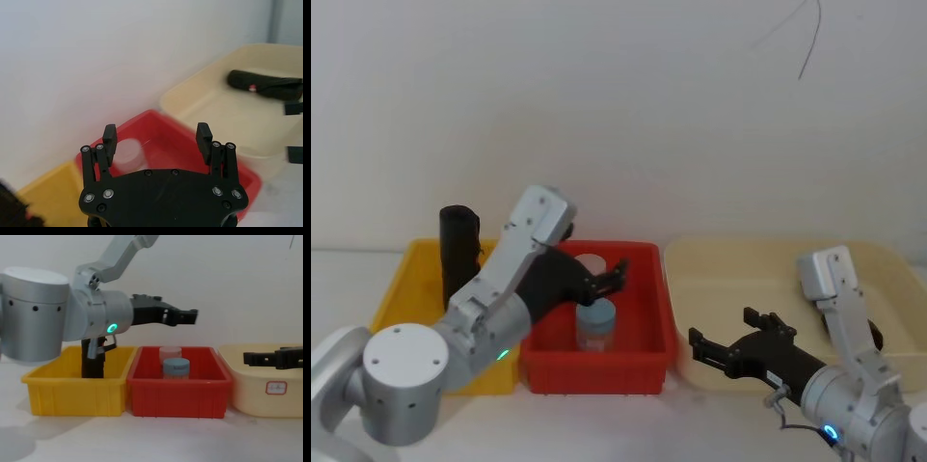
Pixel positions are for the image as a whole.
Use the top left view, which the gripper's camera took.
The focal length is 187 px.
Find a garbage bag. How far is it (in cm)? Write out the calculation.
Pixel: (265, 84)
Edges: (263, 96), (266, 75)
Apparent size = sqrt((266 - 263)^2 + (96 - 75)^2) = 21 px
Physical size: about 5.4 cm
Depth = focal length * physical size / apparent size = 187 * 5.4 / 21 = 48.1 cm
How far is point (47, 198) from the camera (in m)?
0.304
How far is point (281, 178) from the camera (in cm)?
31.4
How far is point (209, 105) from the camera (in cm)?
50.8
